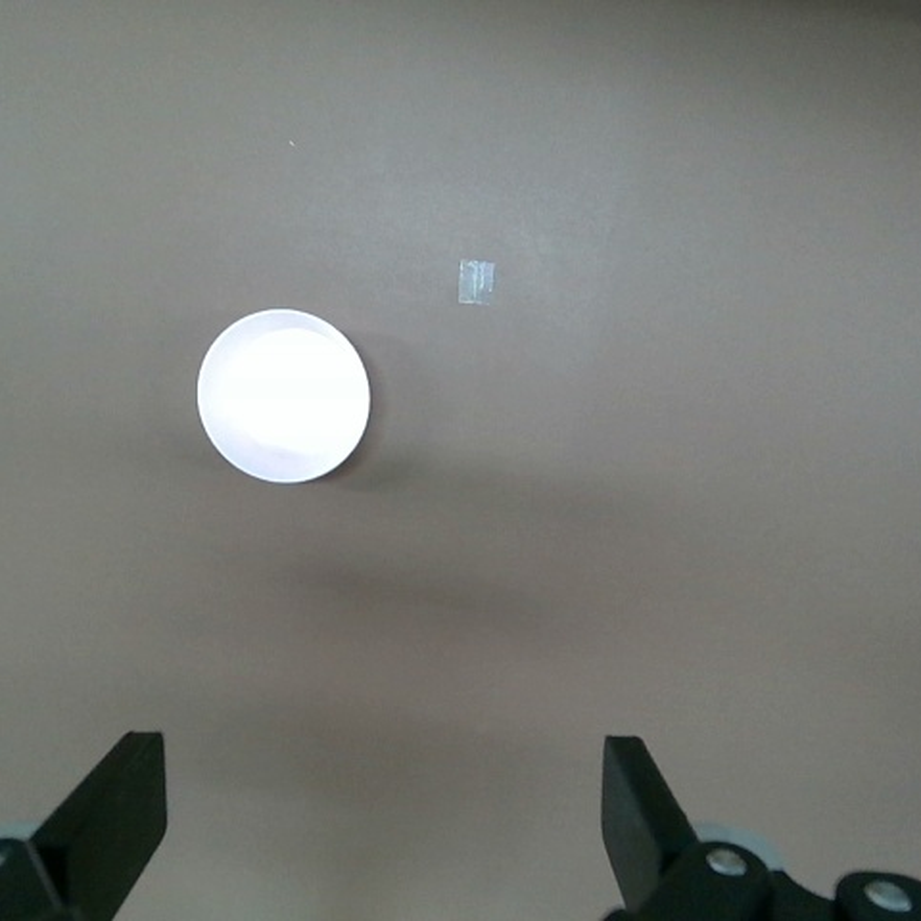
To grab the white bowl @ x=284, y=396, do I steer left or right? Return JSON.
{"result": "left"}
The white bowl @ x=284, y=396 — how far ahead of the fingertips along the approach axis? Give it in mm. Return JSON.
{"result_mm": 392}
